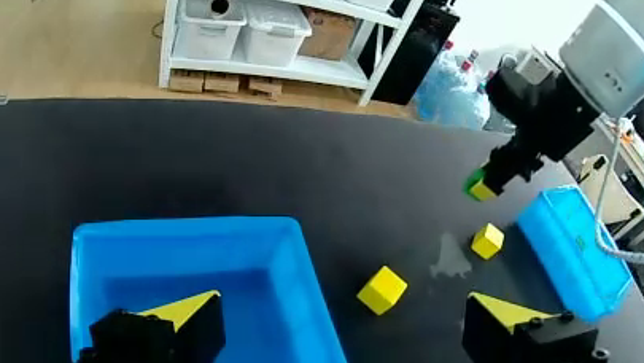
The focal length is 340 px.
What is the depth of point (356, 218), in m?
0.37
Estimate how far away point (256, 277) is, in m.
0.28
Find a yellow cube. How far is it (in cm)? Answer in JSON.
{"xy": [385, 287], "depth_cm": 29.4}
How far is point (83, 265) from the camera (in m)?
0.17
